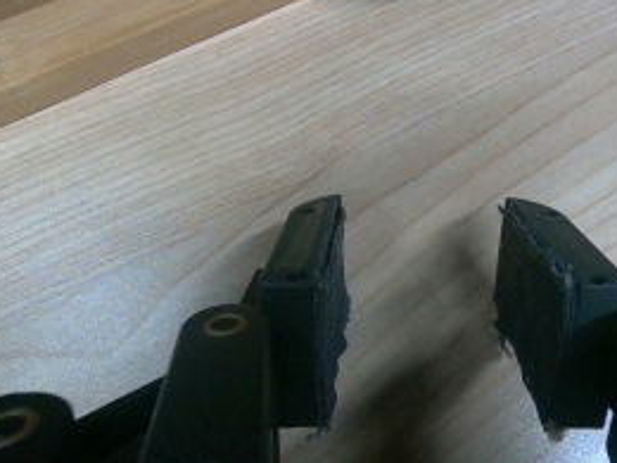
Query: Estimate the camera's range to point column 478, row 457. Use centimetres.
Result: 9.6
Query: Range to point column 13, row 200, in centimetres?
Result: 12.7
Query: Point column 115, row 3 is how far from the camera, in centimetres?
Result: 13.2
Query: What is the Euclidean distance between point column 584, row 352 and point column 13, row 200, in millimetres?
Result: 124
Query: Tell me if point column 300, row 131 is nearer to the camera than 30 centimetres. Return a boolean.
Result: true
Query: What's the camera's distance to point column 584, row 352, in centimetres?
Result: 6.7
